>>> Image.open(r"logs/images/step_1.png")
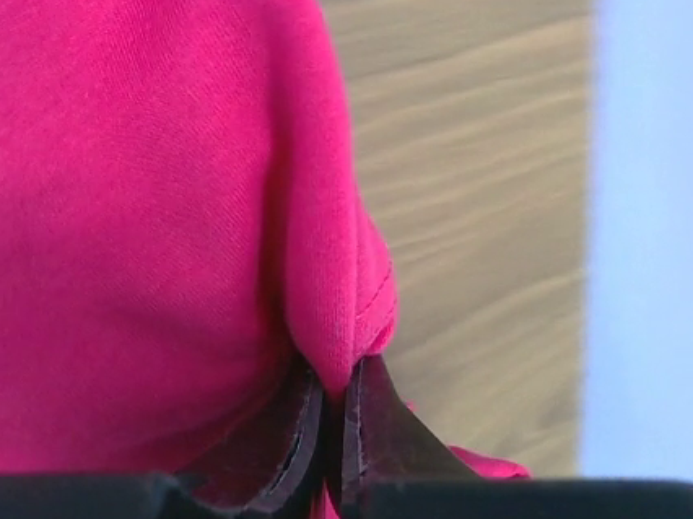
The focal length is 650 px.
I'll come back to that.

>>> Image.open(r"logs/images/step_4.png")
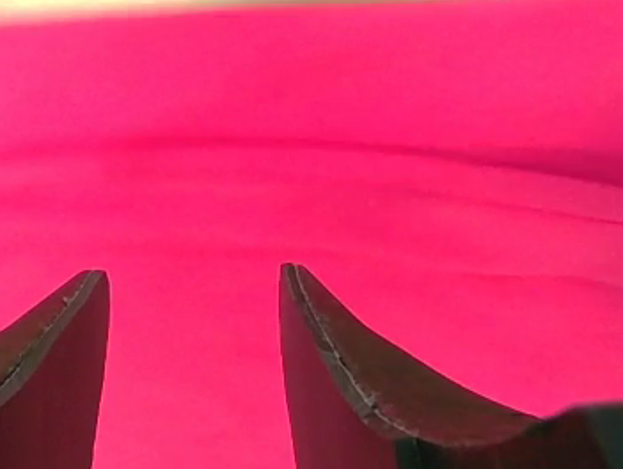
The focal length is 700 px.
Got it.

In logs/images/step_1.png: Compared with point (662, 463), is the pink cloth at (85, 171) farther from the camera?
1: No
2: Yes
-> 1
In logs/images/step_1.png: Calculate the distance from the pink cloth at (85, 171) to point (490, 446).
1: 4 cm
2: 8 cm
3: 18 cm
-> 3
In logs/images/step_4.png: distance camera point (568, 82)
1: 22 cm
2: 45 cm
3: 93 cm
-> 1
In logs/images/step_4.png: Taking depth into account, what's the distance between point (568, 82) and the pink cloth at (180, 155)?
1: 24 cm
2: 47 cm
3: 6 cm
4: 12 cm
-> 4
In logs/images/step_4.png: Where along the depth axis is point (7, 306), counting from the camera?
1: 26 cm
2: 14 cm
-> 1
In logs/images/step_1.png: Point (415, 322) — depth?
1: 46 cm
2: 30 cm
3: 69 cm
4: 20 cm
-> 4
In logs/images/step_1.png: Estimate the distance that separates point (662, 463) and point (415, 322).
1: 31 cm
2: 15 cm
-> 2
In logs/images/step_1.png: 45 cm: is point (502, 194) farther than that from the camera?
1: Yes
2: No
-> 2
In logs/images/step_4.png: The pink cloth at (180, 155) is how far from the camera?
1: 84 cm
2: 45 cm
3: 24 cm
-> 3
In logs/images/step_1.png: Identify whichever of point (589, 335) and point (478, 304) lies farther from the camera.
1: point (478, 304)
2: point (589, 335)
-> 2
